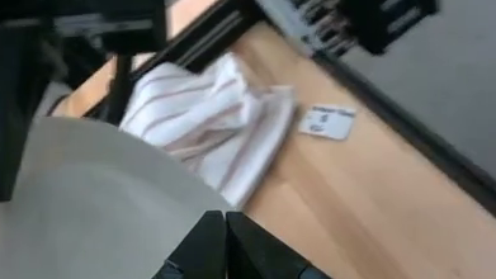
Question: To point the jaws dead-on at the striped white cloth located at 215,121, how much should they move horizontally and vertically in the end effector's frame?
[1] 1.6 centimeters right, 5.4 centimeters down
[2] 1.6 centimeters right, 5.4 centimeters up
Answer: [1] 1.6 centimeters right, 5.4 centimeters down

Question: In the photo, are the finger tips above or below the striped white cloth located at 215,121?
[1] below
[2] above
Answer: [1] below

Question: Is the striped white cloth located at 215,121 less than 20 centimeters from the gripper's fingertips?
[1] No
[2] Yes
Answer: [1] No

